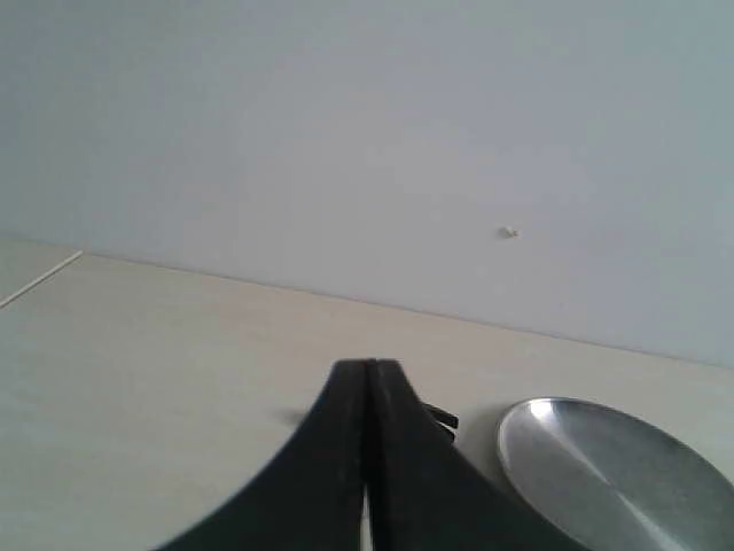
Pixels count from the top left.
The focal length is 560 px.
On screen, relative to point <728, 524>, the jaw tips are higher.
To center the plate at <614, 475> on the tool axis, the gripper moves 20.7 centimeters to the right and 27.3 centimeters down.
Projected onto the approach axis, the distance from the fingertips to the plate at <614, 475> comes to 28.1 centimeters.
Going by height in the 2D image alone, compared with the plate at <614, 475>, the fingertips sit higher.
